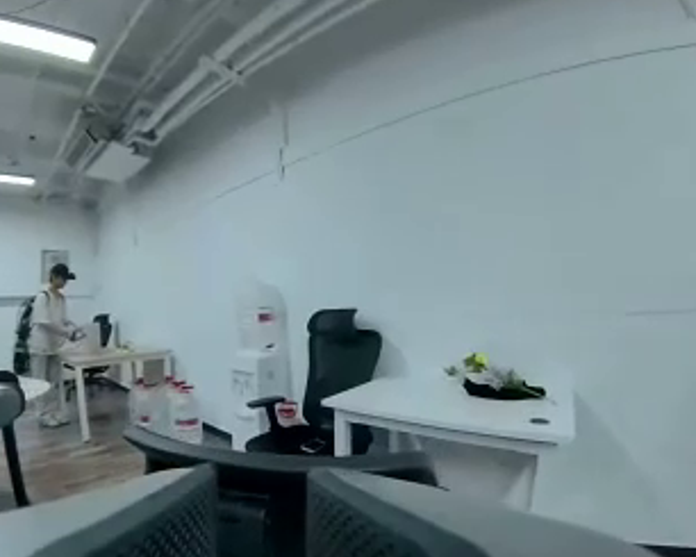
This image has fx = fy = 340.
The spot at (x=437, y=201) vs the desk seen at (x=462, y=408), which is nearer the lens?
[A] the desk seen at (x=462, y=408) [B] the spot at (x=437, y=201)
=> A
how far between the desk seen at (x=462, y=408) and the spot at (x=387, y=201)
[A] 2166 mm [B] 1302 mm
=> B
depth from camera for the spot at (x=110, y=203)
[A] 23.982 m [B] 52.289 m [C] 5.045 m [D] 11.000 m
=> C
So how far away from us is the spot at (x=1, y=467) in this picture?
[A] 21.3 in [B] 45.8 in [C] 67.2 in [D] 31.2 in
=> C
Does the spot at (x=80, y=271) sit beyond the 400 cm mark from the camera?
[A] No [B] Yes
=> B
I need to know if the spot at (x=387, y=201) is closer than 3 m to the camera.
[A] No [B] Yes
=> B
